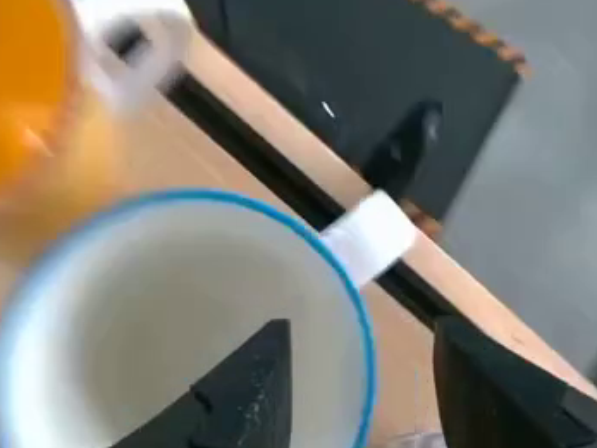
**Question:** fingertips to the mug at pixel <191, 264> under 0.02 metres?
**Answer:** No.

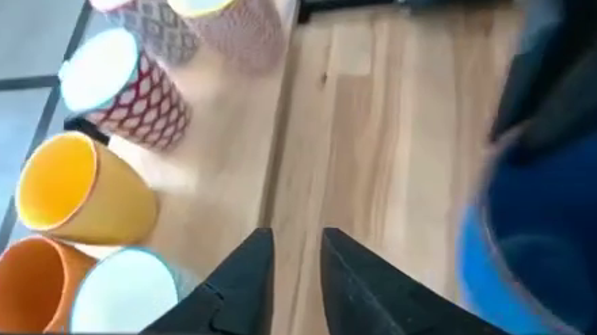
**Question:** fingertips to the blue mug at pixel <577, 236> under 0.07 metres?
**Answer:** No.

